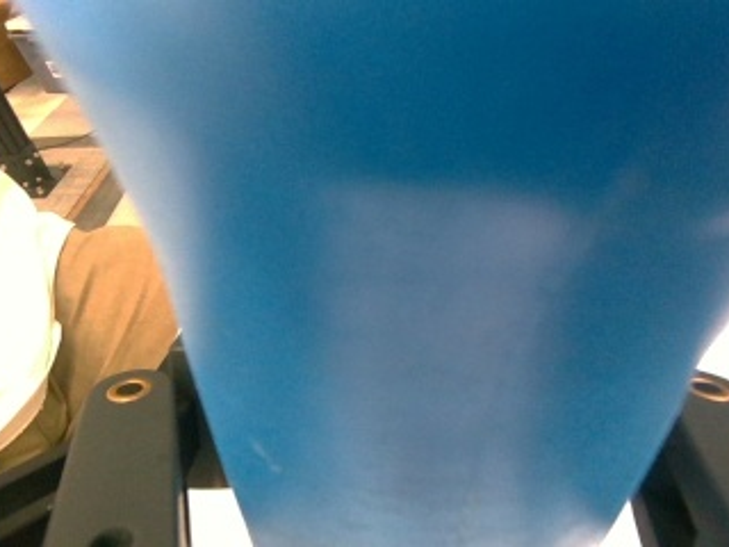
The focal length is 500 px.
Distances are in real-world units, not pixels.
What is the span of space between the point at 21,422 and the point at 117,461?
284mm

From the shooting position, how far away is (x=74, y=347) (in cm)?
33.3

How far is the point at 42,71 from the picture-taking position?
1.903 m

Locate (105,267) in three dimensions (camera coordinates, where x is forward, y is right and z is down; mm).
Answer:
(358, -192, -4)

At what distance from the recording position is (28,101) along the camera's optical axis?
1.884 m

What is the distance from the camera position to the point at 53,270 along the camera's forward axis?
13.49 inches

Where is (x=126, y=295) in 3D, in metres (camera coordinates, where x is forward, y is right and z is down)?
(0.353, -0.173, 0.016)

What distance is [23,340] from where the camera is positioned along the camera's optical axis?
0.967 ft

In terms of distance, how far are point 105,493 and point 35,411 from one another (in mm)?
293

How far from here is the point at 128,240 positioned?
38.3 centimetres

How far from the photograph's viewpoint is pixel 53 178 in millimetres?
1447

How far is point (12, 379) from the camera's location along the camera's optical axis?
275 millimetres

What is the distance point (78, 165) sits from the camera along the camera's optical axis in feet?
4.933

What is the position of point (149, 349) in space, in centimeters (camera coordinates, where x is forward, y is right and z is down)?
(34.6, -15.4, 5.4)
